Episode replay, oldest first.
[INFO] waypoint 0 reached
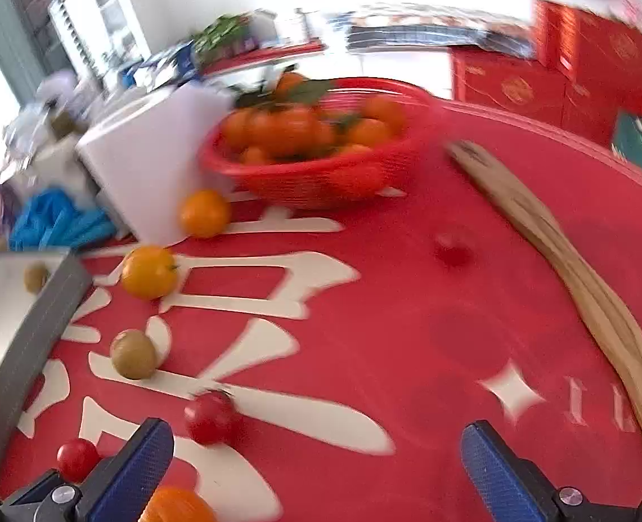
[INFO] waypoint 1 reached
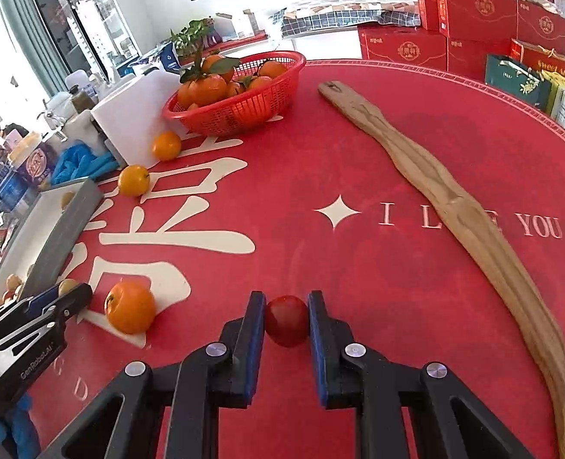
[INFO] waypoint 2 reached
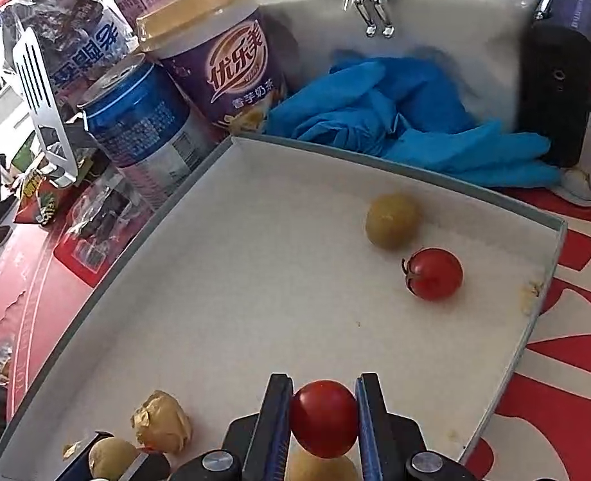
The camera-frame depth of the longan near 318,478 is 118 mm.
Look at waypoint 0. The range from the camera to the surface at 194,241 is 240 mm.
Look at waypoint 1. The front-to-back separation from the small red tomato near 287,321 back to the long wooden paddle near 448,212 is 31 mm.
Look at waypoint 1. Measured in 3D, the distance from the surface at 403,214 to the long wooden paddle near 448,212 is 29 mm.
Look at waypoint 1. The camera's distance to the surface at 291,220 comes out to 173 mm.
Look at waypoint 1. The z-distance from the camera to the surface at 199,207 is 208 mm.
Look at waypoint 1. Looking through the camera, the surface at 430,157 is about 163 mm away.
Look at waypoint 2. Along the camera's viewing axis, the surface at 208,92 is 232 mm out.
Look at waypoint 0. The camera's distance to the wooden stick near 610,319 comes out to 127 mm.
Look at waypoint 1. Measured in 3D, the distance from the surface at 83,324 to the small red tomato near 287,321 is 183 mm.
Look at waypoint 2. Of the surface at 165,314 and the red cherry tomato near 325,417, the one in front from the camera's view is the red cherry tomato near 325,417.
